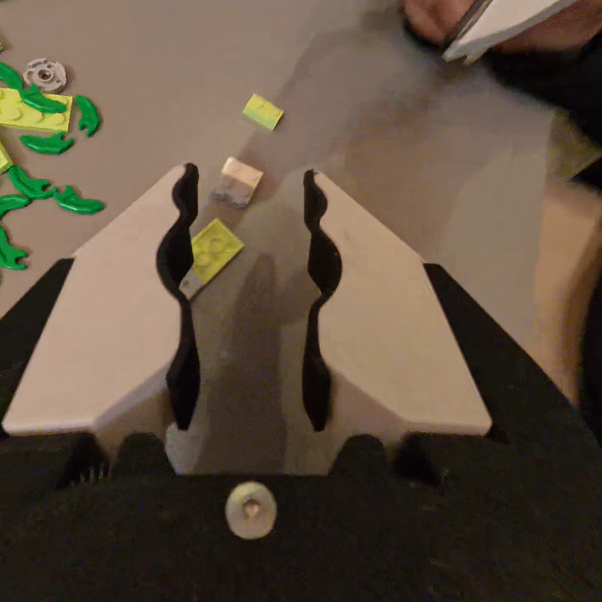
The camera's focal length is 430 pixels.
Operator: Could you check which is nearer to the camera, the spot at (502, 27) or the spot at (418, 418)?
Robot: the spot at (418, 418)
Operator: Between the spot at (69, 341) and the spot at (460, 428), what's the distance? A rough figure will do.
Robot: around 6 cm
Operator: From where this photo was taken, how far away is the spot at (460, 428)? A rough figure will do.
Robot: around 7 cm
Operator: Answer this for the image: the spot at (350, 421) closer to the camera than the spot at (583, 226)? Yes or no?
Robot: yes
